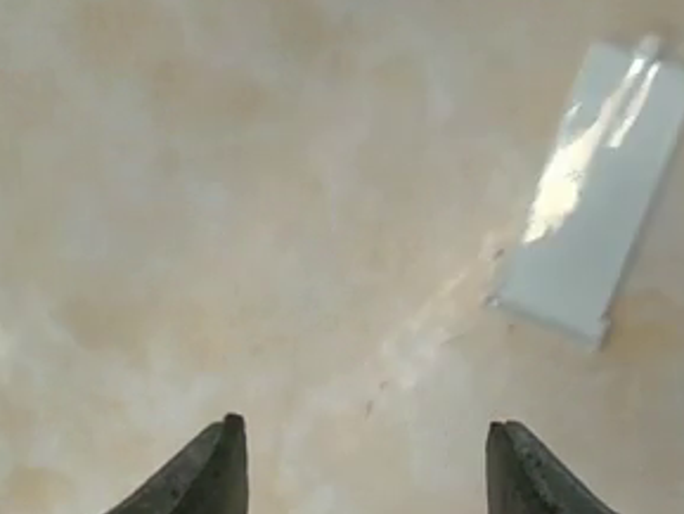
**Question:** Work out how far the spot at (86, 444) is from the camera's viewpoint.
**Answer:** Around 0.272 meters

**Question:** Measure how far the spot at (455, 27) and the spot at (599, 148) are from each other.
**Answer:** Around 0.041 meters

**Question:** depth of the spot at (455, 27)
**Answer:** Around 0.222 meters

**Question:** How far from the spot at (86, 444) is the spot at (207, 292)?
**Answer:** Around 0.057 meters

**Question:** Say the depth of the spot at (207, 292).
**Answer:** Around 0.253 meters

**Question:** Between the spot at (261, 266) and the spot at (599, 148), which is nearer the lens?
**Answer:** The spot at (599, 148)

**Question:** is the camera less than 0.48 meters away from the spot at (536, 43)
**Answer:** Yes

